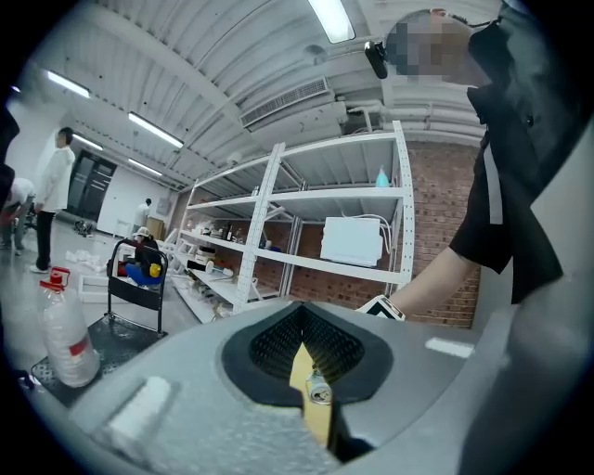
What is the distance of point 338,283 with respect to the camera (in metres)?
1.256

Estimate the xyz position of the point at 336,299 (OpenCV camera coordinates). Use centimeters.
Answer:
(35.2, 60.8, 122.8)

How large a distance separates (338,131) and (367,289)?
176.1 centimetres

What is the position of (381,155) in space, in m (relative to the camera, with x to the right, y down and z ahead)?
(0.612, -0.587, 0.868)

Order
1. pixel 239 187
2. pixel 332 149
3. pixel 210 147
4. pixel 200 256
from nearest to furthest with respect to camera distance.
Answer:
pixel 332 149 → pixel 200 256 → pixel 239 187 → pixel 210 147

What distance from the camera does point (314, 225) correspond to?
4.908ft

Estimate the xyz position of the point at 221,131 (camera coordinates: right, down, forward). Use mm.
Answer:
(-1384, -1849, 1980)

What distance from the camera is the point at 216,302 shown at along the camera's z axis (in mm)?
1549

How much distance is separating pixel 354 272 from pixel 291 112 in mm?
1810

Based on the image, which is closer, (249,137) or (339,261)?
(339,261)

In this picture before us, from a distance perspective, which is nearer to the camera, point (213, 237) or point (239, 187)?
point (213, 237)

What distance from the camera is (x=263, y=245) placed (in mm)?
1334

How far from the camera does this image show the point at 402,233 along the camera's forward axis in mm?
1089

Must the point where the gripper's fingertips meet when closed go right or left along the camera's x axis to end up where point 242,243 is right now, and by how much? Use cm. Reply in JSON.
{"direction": "left", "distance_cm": 50.8}

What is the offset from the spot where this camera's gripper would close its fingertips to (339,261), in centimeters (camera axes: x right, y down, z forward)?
(20.1, 8.5, 59.8)

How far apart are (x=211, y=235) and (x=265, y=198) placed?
83.1cm

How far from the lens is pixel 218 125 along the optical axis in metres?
1.849

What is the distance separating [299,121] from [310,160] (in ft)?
2.484

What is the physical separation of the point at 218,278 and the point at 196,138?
9.338 feet

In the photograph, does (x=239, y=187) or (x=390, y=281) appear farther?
(x=239, y=187)

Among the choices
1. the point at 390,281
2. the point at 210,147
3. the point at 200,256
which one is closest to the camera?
the point at 390,281

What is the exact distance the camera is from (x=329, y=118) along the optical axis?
1.276 m

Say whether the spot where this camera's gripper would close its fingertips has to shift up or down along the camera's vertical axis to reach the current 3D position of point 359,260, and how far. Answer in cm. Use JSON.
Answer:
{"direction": "down", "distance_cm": 7.3}

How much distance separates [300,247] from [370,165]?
3.426 ft

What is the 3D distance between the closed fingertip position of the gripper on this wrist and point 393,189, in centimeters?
75.5

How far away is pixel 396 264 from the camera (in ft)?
3.454

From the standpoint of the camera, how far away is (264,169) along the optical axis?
1.372 meters
